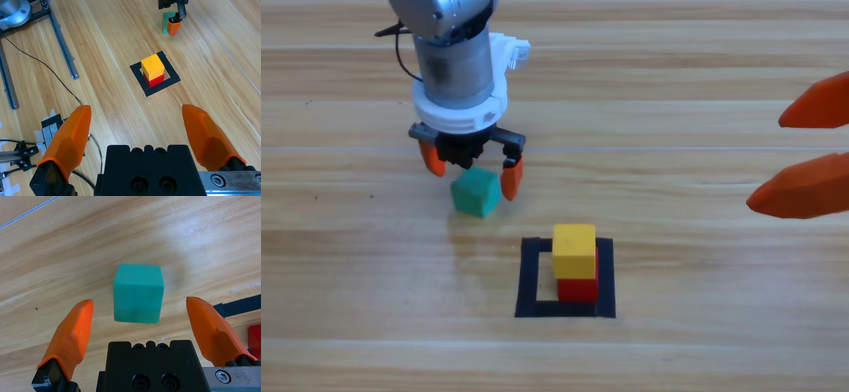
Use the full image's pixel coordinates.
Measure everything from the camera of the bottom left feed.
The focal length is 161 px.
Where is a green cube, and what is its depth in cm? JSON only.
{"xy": [138, 293], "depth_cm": 12.8}
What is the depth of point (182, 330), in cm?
19.8
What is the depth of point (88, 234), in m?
0.147
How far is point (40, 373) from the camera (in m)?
0.073
